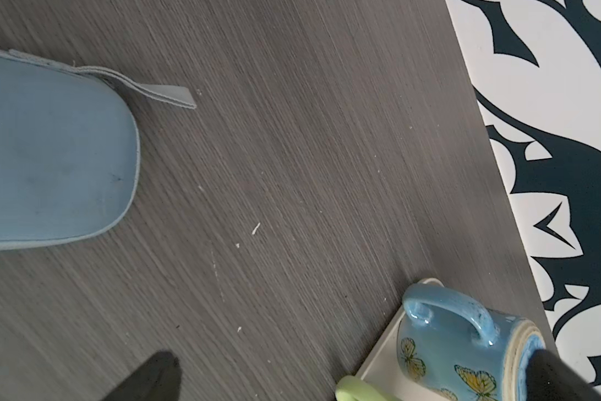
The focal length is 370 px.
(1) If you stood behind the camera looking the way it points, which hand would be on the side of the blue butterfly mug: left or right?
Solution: right
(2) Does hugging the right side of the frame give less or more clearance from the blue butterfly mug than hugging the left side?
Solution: less
